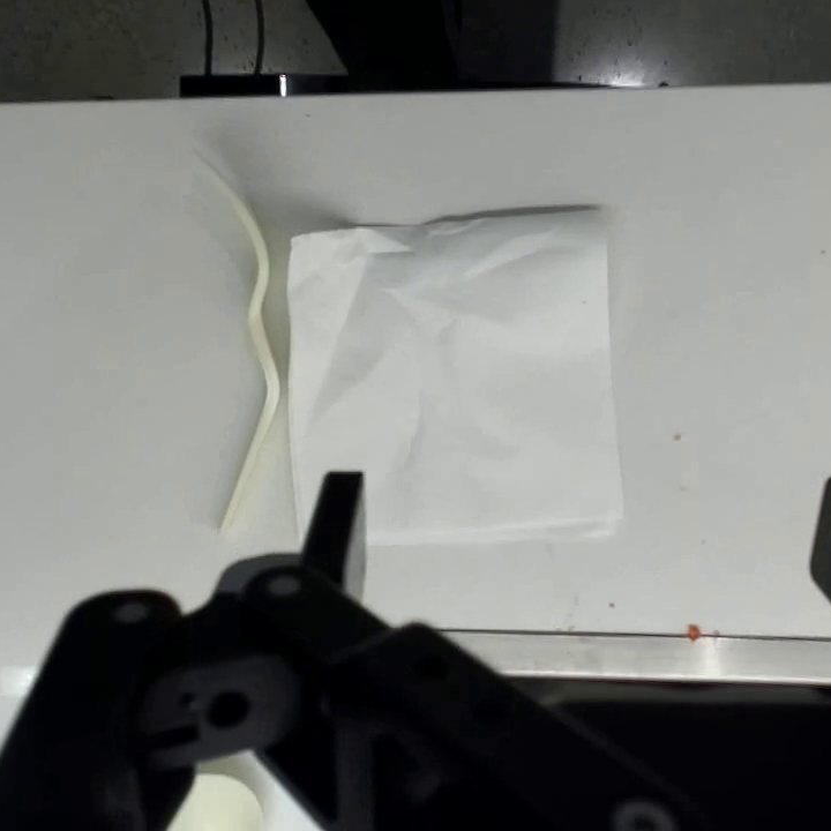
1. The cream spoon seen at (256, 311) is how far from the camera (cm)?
30.9 cm.
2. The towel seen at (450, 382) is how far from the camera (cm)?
31.9 cm.
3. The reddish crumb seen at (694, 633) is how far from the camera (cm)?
32.4 cm.
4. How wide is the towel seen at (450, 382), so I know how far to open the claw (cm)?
12.2 cm.
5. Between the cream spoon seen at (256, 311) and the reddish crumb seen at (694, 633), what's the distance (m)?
0.205 m.
